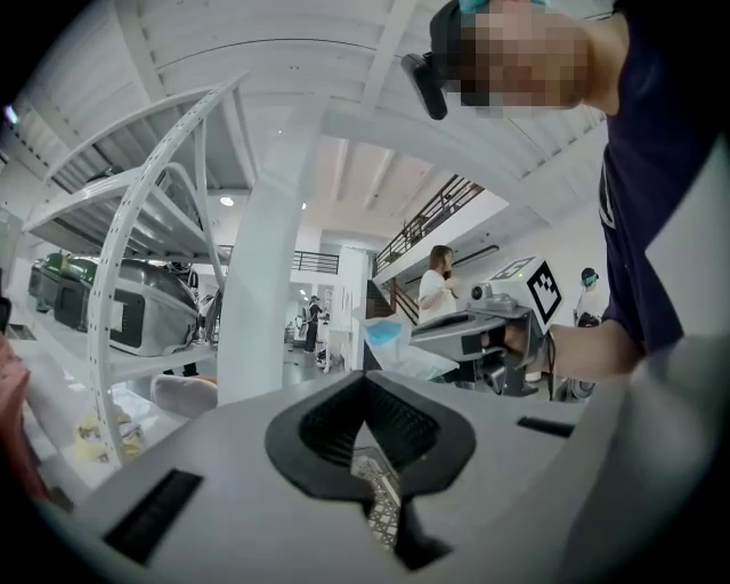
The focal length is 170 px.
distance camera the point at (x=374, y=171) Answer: about 4.57 m
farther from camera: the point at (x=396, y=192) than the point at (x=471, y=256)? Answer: yes
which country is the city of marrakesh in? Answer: morocco
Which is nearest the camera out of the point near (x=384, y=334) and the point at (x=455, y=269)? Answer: the point near (x=384, y=334)
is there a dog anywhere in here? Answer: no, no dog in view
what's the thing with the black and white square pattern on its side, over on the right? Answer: it's a handheld device with a printed square marker on it.
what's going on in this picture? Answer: it's a fisheye view over a black gripper in a bright white indoor space, with a person in a dark shirt close by on the right, metal shelves on the left and other people further back.
